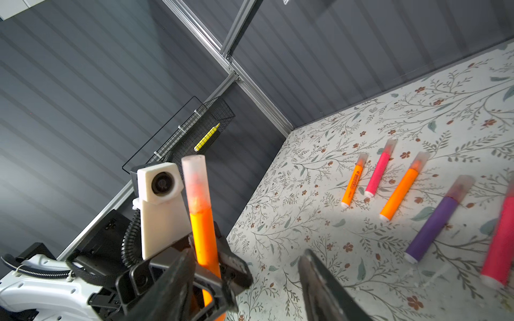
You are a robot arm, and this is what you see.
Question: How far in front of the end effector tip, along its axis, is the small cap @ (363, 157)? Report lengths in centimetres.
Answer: The small cap @ (363, 157) is 29.8 cm ahead.

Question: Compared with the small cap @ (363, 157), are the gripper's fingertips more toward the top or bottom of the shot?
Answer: The gripper's fingertips are closer to the bottom edge than the small cap @ (363, 157).

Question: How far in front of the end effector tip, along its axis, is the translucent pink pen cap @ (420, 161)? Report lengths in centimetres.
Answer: The translucent pink pen cap @ (420, 161) is 21.0 cm ahead.

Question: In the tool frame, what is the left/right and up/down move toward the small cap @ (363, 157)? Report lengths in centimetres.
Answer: Aligning the claw with the small cap @ (363, 157) in the gripper's frame takes 26.5 cm to the right and 9.7 cm down.

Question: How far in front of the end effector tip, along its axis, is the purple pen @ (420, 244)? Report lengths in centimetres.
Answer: The purple pen @ (420, 244) is 9.7 cm ahead.

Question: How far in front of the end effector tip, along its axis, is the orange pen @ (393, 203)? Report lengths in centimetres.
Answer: The orange pen @ (393, 203) is 16.5 cm ahead.

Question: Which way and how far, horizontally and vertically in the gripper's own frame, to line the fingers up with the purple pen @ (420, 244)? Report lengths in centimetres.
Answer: To center the purple pen @ (420, 244) on the tool axis, the gripper moves 22.8 cm to the right and 11.4 cm down.

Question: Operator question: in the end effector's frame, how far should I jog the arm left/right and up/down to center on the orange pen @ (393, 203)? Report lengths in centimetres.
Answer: Aligning the claw with the orange pen @ (393, 203) in the gripper's own frame takes 24.1 cm to the right and 10.8 cm down.

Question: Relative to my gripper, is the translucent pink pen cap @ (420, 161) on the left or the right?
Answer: That's right.

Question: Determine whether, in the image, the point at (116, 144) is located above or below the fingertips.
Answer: The point at (116, 144) appears above the fingertips in the image.

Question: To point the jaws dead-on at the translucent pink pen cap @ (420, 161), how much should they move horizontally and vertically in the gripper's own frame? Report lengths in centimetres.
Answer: Aligning the claw with the translucent pink pen cap @ (420, 161) in the end effector's frame takes 30.3 cm to the right and 5.9 cm down.

